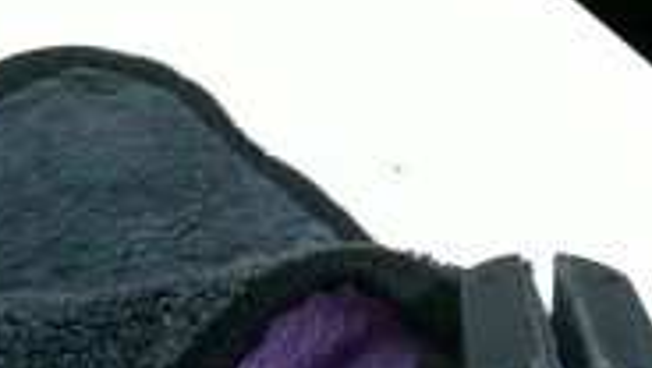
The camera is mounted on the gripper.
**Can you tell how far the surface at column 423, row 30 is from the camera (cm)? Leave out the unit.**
28.1

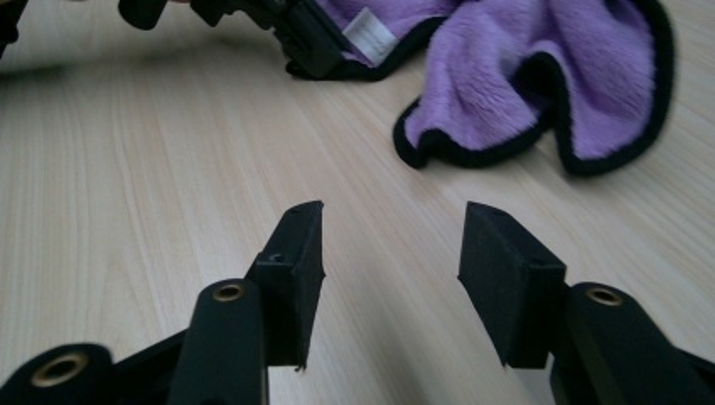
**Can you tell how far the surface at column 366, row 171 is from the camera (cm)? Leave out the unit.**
18.8

